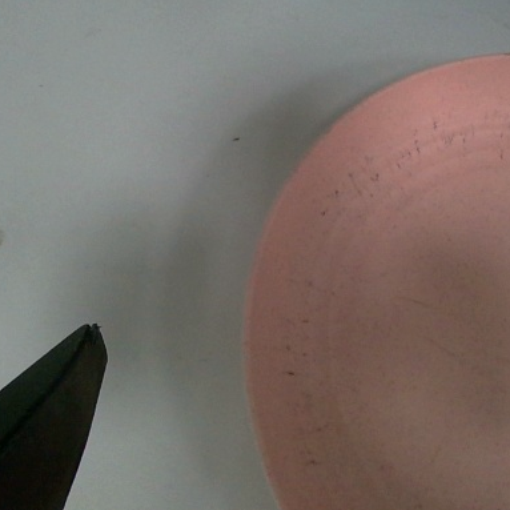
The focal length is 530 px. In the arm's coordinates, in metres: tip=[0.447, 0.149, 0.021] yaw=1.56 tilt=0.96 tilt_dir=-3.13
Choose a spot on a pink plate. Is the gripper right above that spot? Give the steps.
Pink plate: pixel (500, 197)
Going straight down, the gripper lands at: (289, 390)
Error right in the picture ≈ 0.088 m
Error up in the picture ≈ 0.079 m
Picture right, in the arm's axes = (cos(yaw), sin(yaw)) = (cos(1.56), sin(1.56)) = (0.011, 1.000)
Picture up, in the arm's axes = (-sin(yaw), cos(yaw)) = (-1.000, 0.011)
Move = error right × picture right + error up × picture up = 0.088 × (0.011, 1.000) + 0.079 × (-1.000, 0.011) = (-0.078, 0.089) m
Goal = tip + move = (0.447, 0.149) + (-0.078, 0.089) = (0.369, 0.238) m
Distance to move = √((-0.078)² + 0.089²) = 0.118 m
Lined up (within 0.02 m)? 0.118 ≥ 0.02, so no
